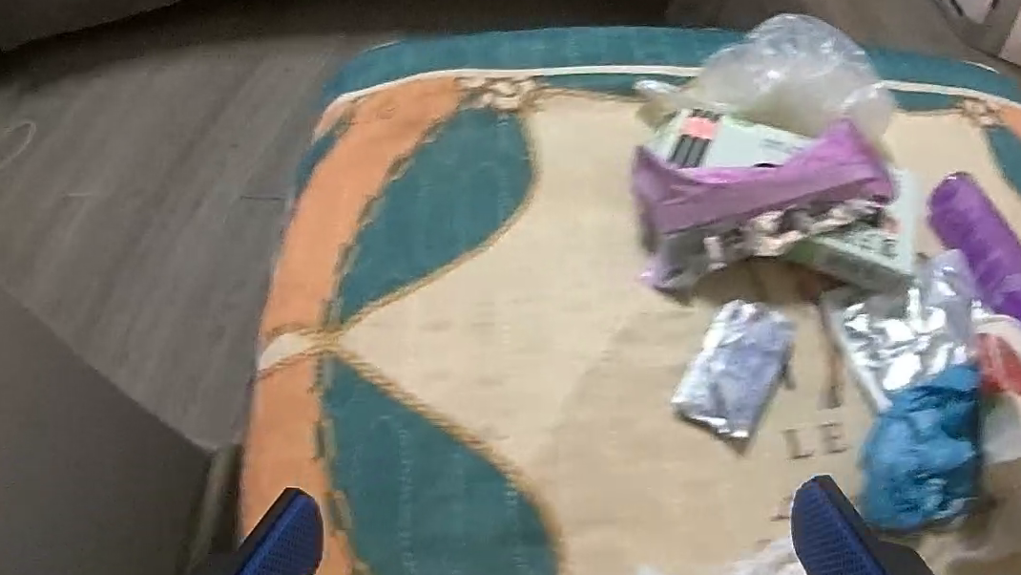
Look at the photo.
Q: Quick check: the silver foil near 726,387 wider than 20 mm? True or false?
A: true
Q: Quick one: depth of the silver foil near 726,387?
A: 212 mm
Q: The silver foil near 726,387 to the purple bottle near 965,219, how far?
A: 165 mm
